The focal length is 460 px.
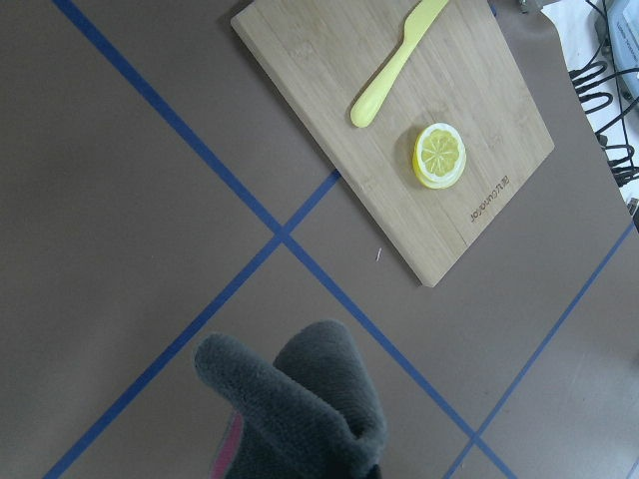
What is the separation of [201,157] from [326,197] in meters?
0.125

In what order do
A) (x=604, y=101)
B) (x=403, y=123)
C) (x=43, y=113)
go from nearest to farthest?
(x=43, y=113), (x=403, y=123), (x=604, y=101)

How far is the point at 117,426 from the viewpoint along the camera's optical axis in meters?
0.389

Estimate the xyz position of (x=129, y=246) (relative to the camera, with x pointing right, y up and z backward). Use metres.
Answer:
(-0.152, -0.004, -0.371)

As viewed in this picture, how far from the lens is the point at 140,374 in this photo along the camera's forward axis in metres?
0.391

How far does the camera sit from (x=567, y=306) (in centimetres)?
64.9

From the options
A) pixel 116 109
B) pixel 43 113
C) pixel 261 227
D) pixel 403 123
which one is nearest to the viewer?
pixel 43 113

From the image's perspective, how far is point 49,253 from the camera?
0.347 metres

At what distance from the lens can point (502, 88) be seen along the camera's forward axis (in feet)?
1.682

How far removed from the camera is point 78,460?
0.379 metres

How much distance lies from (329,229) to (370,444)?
326 millimetres

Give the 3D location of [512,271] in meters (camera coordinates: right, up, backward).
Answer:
(0.242, -0.037, -0.584)

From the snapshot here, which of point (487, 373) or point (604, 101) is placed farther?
point (604, 101)

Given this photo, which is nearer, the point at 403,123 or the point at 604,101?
the point at 403,123

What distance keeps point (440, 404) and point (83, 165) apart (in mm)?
465

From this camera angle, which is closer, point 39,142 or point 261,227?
point 39,142

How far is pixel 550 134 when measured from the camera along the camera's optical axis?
576mm

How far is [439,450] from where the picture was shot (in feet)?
1.889

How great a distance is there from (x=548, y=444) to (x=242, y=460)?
0.681 metres

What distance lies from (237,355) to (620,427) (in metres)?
0.857

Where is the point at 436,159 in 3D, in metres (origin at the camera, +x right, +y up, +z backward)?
(0.116, 0.083, -0.461)

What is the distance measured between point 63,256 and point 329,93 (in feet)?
0.846

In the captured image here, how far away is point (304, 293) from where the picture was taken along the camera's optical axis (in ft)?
1.486
